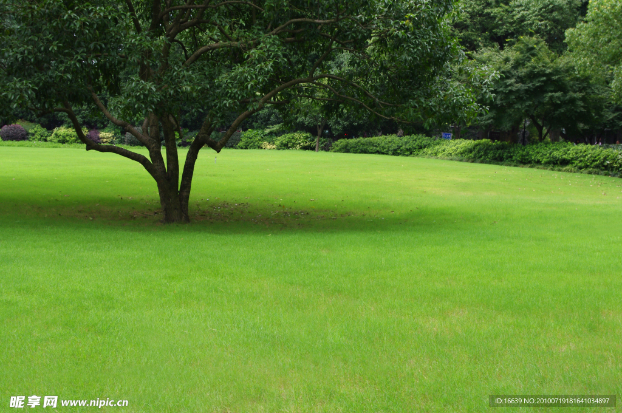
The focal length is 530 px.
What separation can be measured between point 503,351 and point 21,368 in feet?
13.1

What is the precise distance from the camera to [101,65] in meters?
10.1

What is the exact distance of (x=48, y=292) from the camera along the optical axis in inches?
240

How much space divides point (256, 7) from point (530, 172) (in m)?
20.9

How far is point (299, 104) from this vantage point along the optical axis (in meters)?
13.6

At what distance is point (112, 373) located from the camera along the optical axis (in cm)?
412

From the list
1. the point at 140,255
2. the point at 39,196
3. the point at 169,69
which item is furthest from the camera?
the point at 39,196

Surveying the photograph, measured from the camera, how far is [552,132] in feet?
132

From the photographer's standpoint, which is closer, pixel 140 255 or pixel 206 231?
pixel 140 255

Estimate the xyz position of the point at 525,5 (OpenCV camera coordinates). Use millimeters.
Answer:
(15164, -14261, 37594)

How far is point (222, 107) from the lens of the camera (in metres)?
9.38

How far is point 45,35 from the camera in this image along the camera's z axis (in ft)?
30.2

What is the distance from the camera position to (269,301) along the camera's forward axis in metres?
5.97

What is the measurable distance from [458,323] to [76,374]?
11.5ft

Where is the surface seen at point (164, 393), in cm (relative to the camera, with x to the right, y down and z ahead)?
(-106, 136, 384)

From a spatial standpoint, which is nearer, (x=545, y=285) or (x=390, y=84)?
(x=545, y=285)

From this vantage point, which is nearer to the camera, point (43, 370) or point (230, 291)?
point (43, 370)

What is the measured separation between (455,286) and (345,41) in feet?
21.9

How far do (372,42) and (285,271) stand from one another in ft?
20.0

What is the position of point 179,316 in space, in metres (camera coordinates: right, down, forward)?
(-1.34, 1.12, 5.39)

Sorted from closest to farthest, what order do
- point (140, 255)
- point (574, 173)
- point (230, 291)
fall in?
point (230, 291), point (140, 255), point (574, 173)

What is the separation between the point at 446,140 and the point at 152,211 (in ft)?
101

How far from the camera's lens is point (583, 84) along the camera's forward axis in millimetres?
29172
